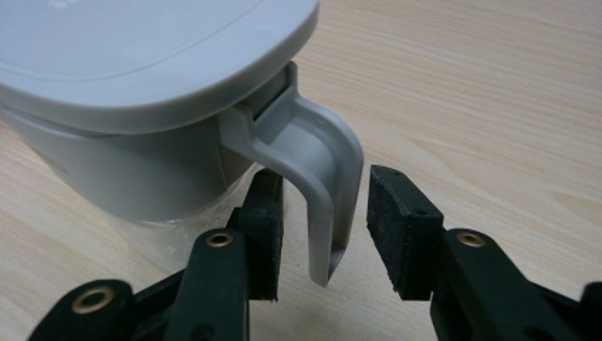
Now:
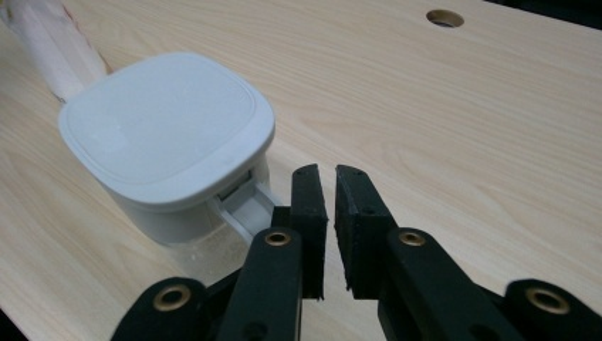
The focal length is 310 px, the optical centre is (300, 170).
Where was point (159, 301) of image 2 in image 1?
on the gripper
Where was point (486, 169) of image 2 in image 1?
[422, 121]
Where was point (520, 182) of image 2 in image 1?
[462, 131]
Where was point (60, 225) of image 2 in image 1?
out of view
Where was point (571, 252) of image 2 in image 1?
[525, 205]
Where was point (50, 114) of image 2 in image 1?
out of view
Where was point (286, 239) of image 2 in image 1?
on the gripper
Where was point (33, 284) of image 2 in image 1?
out of view
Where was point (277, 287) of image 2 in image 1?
on the gripper
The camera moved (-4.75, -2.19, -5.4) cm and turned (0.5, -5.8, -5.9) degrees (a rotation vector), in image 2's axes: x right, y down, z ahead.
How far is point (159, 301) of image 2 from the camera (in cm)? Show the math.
Same point in image 1: it moves with the camera, so can't triangulate
Depth ≈ 5.7 cm
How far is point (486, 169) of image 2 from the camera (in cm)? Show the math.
Same point in image 1: (422, 121)
Lens distortion: small
Corrected for the turn = (422, 121) rotated by (-0.5, 5.8, 5.9) degrees = (464, 137)
Disparity in y = 137 - 169 = -32 px
Pixels from centre = 137 - 170 = -33 px
Depth = (focal length · move down - pixels from centre · move ahead) / disparity = (310 · (-2.19) - (-33) · (-5.4)) / (-32) = (-678.9 - 178.2) / (-32) = -857.1 / (-32) = 26.8 cm
